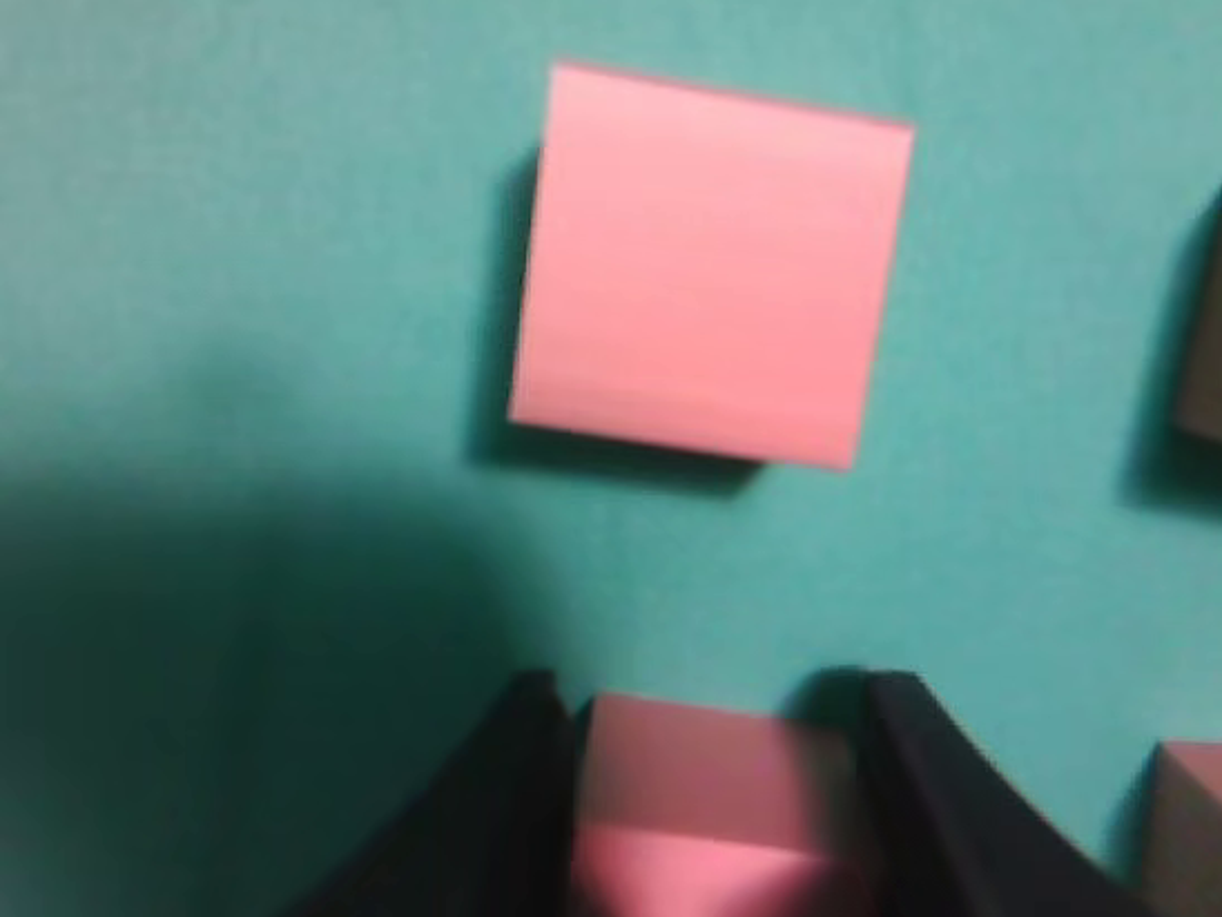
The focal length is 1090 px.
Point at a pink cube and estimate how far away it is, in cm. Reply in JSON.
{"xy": [716, 228], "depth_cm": 9.0}
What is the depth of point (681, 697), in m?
0.129
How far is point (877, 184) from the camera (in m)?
0.090
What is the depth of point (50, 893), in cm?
12.8
